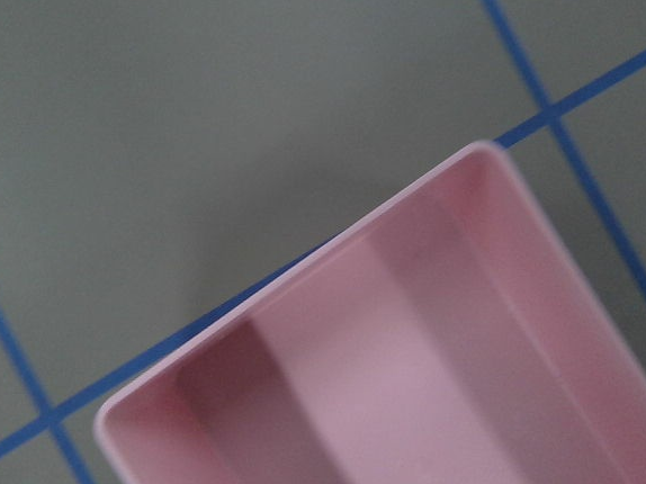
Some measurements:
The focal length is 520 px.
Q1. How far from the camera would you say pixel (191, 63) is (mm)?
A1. 370

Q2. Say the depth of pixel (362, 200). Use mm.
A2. 369

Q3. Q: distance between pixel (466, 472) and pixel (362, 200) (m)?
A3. 0.200

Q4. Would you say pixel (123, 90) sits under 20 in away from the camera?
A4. Yep

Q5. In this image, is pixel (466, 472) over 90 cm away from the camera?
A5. Nope

